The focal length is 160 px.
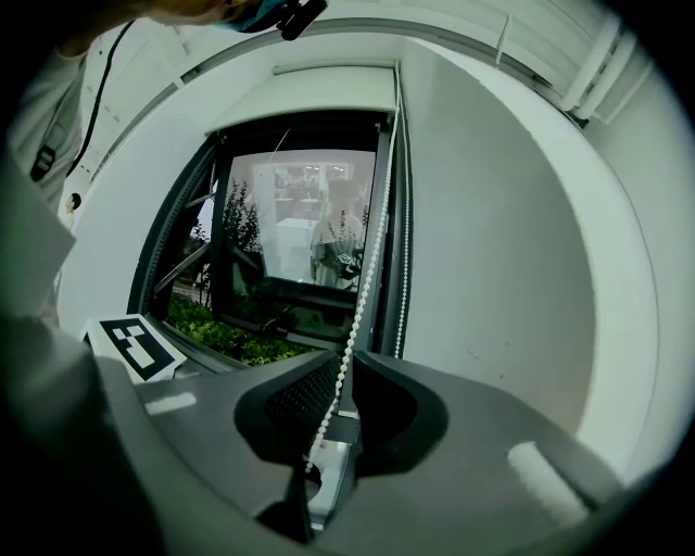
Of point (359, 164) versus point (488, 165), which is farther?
point (359, 164)

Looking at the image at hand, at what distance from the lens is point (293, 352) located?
26.05 inches

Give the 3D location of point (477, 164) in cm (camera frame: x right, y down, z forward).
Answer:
(10.4, -9.0, 9.9)

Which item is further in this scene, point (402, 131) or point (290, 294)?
point (290, 294)

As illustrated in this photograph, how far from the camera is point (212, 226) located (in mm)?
552

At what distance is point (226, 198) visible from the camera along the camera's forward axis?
0.556m

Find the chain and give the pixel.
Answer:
[373, 262]

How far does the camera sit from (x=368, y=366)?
0.083 metres

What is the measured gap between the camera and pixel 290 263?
1.972 ft

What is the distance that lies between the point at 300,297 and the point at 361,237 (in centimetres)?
32.5

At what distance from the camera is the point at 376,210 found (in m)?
0.332

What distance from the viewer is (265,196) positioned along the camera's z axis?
1.820 ft

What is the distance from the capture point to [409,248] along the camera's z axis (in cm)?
27.0

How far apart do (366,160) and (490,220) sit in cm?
55.9

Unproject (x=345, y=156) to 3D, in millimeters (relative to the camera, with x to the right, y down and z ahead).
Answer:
(-12, -417, 511)

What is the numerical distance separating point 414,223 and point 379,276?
0.383ft

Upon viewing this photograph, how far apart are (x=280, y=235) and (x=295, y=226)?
0.225 feet

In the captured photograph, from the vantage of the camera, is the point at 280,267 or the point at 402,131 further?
the point at 280,267

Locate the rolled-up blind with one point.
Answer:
[315,93]
